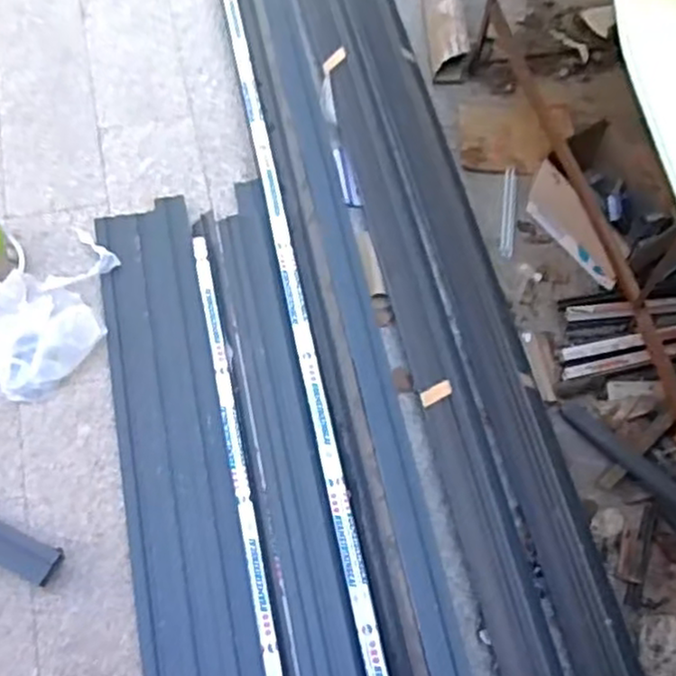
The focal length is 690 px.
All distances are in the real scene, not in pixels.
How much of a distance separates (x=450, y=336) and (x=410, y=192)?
492 millimetres

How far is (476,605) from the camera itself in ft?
4.937

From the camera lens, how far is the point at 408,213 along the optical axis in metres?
2.129

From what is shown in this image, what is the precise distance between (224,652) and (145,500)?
0.413 meters

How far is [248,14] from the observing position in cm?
254.4

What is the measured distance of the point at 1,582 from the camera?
150.6cm

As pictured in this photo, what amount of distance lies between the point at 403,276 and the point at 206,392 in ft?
2.129

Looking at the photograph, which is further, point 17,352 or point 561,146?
point 561,146

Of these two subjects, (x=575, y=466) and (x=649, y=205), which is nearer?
(x=575, y=466)

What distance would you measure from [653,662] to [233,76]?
6.914 feet

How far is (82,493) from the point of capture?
164.4cm

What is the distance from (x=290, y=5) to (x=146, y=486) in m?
1.734

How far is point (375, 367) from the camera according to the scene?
5.838 ft

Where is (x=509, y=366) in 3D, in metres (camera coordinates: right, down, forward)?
(0.431, 0.089, 1.789)

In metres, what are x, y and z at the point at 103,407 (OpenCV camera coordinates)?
(-0.612, 0.190, 1.776)

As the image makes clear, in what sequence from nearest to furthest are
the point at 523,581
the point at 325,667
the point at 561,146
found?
the point at 325,667 → the point at 523,581 → the point at 561,146

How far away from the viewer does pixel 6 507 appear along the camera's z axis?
161.7 centimetres

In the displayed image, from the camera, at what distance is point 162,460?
1644 millimetres

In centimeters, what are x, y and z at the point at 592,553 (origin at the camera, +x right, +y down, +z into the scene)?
(60.5, 51.6, 157.9)

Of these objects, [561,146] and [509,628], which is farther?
[561,146]

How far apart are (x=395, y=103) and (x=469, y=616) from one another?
158.4 centimetres

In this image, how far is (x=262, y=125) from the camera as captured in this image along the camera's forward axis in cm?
224.6

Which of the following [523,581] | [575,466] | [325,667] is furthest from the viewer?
[575,466]
